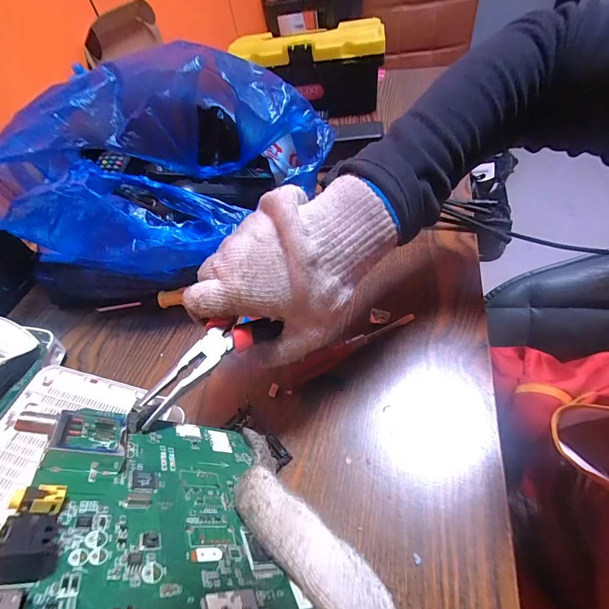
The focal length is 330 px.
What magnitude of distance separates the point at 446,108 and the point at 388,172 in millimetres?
61

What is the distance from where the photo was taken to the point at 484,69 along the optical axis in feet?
0.685

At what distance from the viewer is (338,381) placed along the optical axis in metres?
0.300

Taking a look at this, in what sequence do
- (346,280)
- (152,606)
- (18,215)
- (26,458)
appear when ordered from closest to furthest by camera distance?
(152,606), (346,280), (26,458), (18,215)

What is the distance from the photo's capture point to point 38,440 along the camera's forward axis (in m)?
0.272

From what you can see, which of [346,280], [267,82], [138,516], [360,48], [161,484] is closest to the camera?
[138,516]

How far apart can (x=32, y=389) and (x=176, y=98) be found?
304 millimetres

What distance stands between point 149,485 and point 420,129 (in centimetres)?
24.8

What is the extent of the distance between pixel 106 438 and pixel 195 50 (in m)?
0.354

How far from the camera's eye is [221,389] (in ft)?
1.025

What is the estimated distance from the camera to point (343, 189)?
0.678 feet

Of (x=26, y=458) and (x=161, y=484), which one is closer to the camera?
(x=161, y=484)

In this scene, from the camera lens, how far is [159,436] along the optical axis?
7.26 inches

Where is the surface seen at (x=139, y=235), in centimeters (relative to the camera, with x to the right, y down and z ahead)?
(-15.9, -6.7, 32.2)

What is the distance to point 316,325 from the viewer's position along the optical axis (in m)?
0.215

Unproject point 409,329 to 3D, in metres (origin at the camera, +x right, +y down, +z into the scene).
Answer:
(0.105, 0.025, 0.324)

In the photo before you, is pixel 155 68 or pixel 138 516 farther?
pixel 155 68

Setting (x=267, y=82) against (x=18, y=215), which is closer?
(x=18, y=215)

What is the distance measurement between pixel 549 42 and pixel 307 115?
0.243m

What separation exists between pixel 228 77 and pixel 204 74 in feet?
0.083

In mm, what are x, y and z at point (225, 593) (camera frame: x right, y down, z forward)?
(-28, 105, 120)

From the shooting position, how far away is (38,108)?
0.343 metres

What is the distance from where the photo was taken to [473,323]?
1.050 feet
